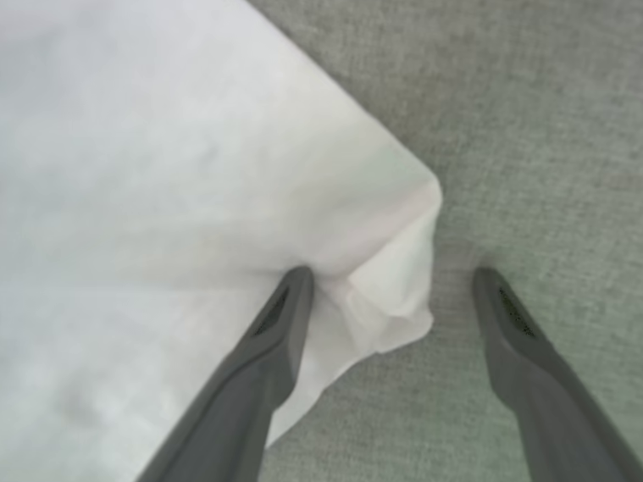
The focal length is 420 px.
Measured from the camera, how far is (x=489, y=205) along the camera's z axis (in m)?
0.105

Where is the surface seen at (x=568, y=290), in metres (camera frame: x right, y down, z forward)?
(0.067, 0.013, 0.103)

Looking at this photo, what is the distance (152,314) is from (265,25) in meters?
0.083

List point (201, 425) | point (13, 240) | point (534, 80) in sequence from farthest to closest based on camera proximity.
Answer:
point (13, 240) → point (534, 80) → point (201, 425)

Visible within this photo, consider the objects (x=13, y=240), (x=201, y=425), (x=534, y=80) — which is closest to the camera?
(x=201, y=425)

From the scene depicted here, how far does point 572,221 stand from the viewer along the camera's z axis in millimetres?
101

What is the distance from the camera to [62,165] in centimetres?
11.8

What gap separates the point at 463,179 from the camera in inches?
4.12

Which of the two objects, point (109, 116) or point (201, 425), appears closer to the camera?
point (201, 425)

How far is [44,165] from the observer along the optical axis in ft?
0.392

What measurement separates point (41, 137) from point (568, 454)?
0.461 ft

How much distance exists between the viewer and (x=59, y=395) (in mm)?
129

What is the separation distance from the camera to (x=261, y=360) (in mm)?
82

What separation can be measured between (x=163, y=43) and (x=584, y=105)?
106mm

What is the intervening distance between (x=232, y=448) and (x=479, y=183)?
0.083 metres

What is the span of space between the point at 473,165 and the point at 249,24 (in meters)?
0.066

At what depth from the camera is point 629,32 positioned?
0.296 feet

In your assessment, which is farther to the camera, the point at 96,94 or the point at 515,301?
the point at 96,94

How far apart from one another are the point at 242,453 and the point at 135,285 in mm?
71

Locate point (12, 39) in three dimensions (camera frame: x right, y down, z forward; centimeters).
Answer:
(-7.6, -5.0, 11.3)

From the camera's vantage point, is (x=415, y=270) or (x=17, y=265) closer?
(x=415, y=270)

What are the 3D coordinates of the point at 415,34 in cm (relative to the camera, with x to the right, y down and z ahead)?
(2.3, -5.1, 10.0)

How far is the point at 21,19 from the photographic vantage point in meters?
0.112
